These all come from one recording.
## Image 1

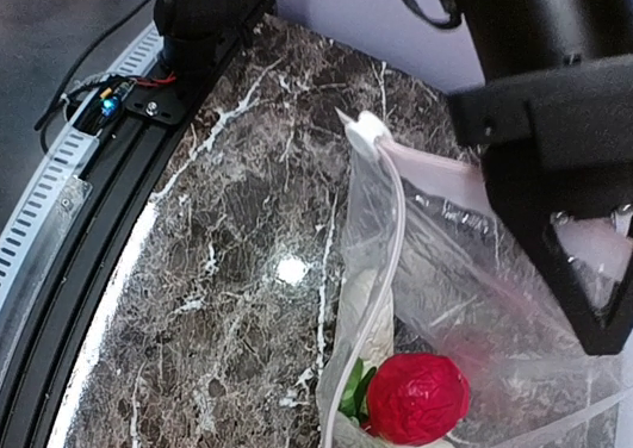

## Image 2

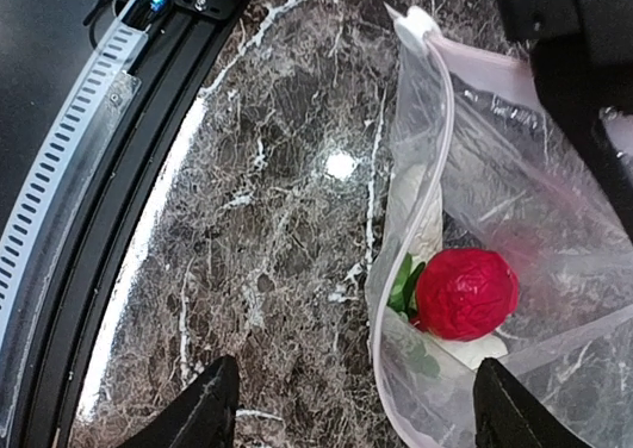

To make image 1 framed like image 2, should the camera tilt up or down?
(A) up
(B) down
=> (B) down
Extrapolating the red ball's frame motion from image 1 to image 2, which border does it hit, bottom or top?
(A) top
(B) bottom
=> (A) top
